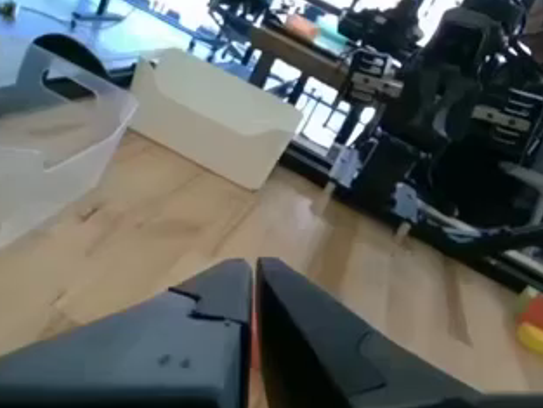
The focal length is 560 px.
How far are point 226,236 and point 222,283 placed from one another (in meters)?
0.427

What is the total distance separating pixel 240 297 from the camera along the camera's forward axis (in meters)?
0.086

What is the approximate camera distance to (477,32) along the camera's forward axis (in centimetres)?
55.8

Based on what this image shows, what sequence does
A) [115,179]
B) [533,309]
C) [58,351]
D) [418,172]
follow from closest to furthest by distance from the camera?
[58,351]
[115,179]
[533,309]
[418,172]

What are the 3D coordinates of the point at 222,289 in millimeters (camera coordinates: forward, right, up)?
(89, -8, -13)

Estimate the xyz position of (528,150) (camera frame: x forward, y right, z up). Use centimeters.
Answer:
(56.2, 23.9, 5.1)

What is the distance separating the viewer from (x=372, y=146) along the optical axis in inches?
30.95

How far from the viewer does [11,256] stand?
34.9 cm

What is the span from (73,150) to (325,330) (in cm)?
48.6

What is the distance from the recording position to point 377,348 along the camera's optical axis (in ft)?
0.234

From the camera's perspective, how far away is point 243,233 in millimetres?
536

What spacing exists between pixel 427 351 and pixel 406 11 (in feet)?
5.948

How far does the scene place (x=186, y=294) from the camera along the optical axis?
0.281ft

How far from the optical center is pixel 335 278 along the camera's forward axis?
1.794 ft

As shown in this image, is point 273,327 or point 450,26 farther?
point 450,26

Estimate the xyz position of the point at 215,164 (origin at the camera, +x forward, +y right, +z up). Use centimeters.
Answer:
(62.5, -6.4, 4.5)

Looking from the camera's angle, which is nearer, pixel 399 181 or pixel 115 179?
pixel 115 179

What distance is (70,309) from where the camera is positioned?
0.334 m

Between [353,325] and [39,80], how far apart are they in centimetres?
49.2

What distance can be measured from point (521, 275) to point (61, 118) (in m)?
0.594

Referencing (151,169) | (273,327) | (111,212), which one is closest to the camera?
(273,327)

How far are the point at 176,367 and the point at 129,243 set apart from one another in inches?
14.91

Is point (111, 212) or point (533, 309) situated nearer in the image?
point (111, 212)
